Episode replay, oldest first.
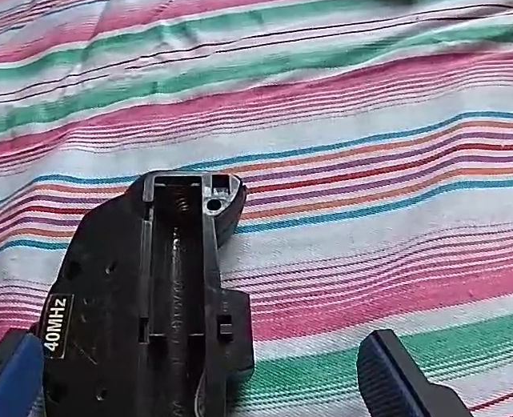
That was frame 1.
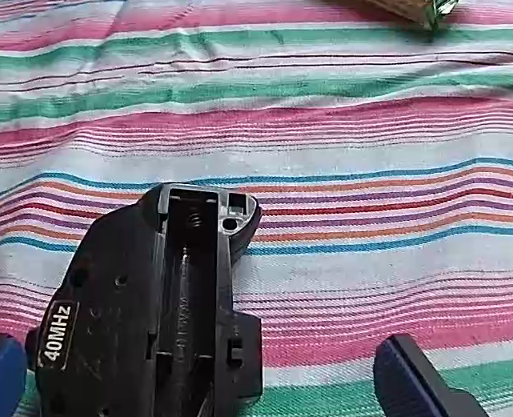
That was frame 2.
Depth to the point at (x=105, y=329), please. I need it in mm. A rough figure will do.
118 mm
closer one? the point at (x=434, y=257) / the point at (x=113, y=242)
The point at (x=113, y=242)
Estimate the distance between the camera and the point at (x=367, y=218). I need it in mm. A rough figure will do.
169 mm
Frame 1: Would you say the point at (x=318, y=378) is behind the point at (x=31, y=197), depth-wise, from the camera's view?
No
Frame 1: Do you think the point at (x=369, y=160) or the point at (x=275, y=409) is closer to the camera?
The point at (x=275, y=409)
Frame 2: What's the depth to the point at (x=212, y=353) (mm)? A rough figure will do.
122 mm
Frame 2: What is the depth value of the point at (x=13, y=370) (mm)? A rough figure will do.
99 mm
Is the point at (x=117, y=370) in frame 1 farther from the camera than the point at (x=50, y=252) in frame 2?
No
